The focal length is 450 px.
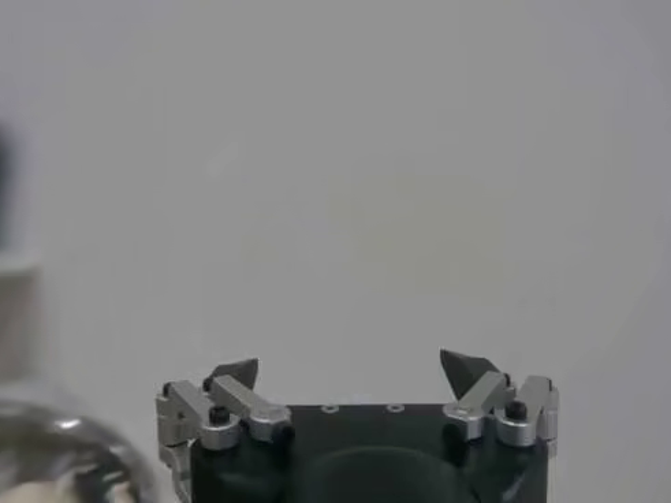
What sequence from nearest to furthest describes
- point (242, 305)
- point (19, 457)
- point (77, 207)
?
point (19, 457) < point (242, 305) < point (77, 207)

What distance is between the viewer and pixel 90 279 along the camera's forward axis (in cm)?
75.7

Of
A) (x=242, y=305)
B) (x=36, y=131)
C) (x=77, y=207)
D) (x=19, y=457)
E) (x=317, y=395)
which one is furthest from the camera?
(x=36, y=131)

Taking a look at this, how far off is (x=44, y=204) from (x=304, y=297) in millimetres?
615

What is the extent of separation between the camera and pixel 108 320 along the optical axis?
72.6cm

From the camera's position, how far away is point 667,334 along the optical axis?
418 millimetres

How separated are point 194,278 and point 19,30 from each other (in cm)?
72.6

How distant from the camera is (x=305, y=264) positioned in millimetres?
549

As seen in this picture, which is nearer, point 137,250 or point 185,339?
point 185,339

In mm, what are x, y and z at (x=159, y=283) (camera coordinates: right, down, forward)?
(-261, 48, 663)

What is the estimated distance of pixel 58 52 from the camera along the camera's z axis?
0.848 metres

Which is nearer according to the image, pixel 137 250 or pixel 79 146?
pixel 137 250

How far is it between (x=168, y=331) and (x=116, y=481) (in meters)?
0.295

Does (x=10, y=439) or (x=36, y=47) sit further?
(x=36, y=47)

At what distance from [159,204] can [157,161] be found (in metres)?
0.066

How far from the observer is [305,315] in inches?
21.21

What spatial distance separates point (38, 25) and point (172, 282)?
649mm

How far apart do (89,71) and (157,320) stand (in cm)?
47.5

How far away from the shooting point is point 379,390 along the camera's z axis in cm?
49.5

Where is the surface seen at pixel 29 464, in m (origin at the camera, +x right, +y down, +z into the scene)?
(-0.275, 0.191, 0.394)

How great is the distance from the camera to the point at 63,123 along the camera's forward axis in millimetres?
827

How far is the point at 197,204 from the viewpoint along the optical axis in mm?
634

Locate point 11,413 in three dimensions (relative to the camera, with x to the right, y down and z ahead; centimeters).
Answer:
(-30.0, 15.0, 40.8)
